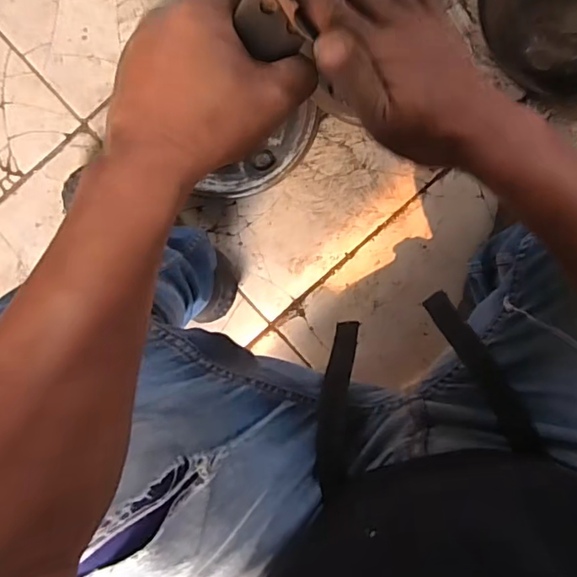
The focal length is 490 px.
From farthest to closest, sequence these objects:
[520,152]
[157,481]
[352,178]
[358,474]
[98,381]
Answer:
1. [352,178]
2. [358,474]
3. [157,481]
4. [98,381]
5. [520,152]

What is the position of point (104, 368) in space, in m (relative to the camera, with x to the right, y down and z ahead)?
(-0.084, 0.034, 0.270)

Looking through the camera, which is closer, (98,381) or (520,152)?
(520,152)

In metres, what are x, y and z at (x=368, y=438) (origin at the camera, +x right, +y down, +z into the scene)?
(0.071, 0.119, 0.444)

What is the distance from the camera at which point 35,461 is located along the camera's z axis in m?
0.26

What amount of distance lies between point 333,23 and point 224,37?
2.20 inches

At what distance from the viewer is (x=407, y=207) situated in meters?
0.72

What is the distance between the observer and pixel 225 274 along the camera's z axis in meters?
0.74

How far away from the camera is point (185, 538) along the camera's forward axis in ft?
1.24

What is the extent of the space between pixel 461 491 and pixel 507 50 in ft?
1.82

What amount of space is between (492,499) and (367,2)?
1.197 feet

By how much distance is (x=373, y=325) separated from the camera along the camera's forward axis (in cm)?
77.2

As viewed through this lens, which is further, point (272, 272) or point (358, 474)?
point (272, 272)

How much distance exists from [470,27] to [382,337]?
484 millimetres

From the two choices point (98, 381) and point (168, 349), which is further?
point (168, 349)

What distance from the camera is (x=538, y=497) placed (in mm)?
380

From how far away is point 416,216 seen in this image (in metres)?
0.72

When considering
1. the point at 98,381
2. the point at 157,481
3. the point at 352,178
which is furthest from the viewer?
the point at 352,178

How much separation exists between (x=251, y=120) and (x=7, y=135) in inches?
26.89

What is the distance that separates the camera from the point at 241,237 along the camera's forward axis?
0.77m

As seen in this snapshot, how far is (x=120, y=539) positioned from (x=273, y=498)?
0.346 feet

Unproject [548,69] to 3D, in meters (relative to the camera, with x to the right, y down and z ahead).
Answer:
(0.361, -0.300, 0.591)

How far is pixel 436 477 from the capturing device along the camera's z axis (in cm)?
41.5
